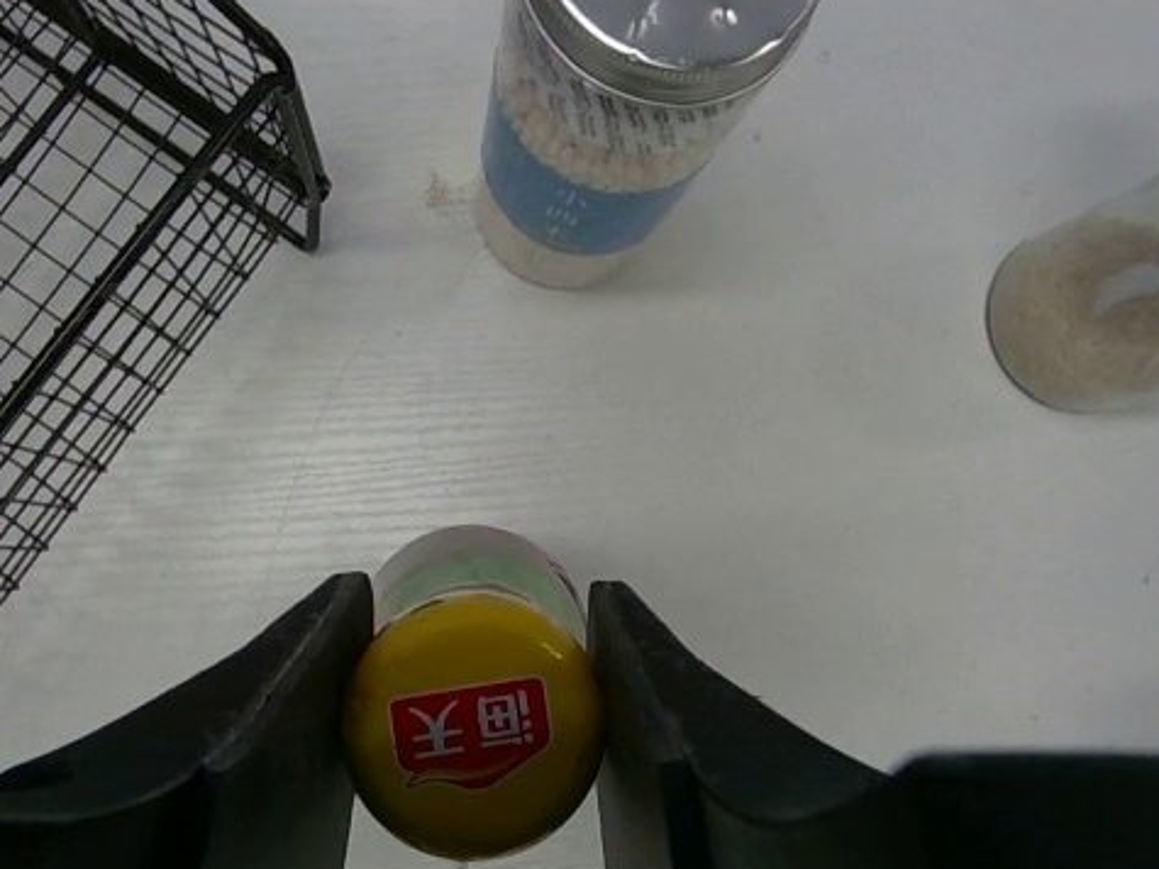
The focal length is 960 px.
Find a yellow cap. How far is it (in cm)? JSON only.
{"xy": [474, 706], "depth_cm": 11.5}
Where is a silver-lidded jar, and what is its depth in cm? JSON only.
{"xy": [660, 6], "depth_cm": 16.7}
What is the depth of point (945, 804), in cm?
3.5
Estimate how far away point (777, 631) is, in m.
0.311
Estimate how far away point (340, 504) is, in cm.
30.1
